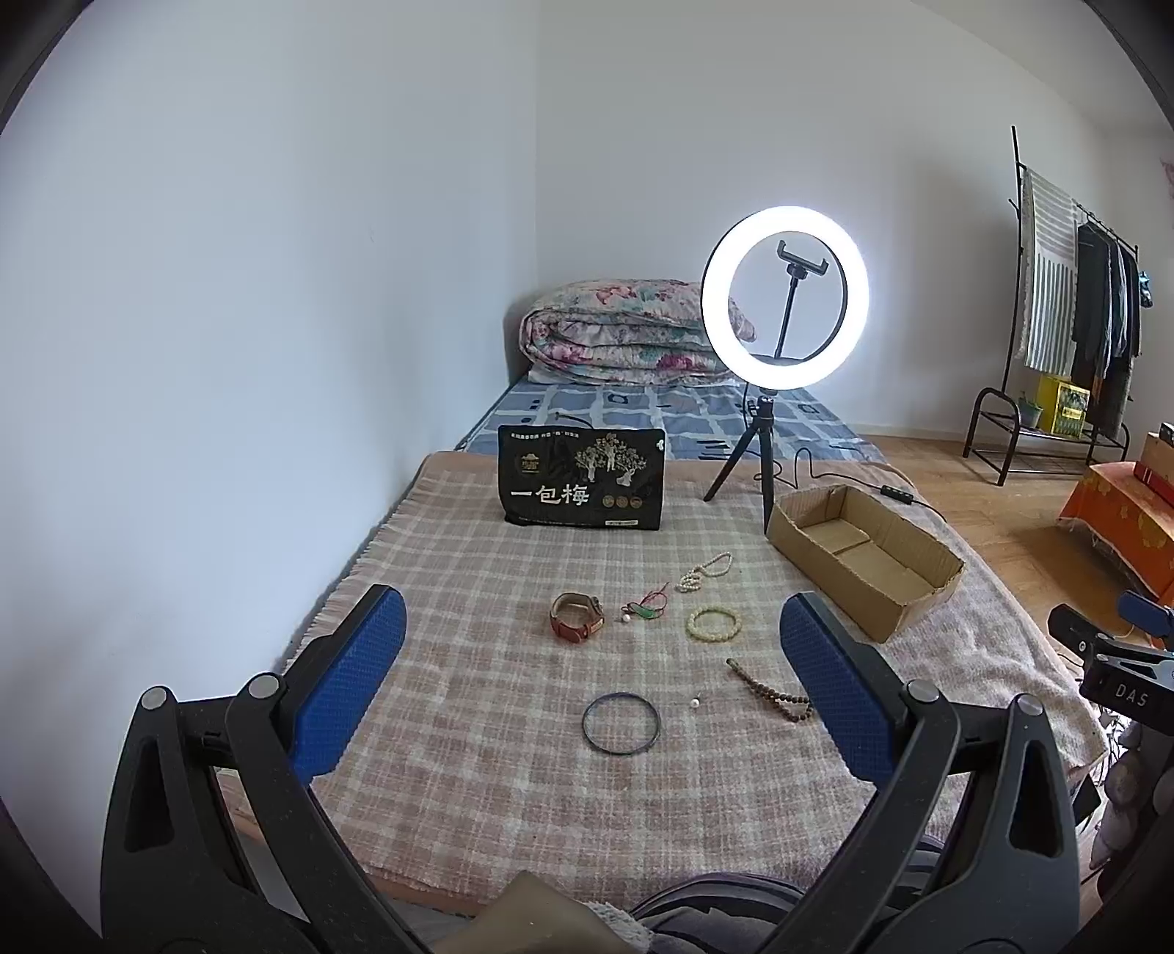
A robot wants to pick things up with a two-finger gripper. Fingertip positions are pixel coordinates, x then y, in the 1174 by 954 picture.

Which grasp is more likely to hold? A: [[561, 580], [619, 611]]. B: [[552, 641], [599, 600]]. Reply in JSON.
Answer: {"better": "B", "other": "misses"}

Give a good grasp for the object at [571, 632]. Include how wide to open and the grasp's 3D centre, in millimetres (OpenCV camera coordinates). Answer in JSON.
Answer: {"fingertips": [[542, 620], [612, 619]], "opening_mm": 79, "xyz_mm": [-12, 175, 483]}

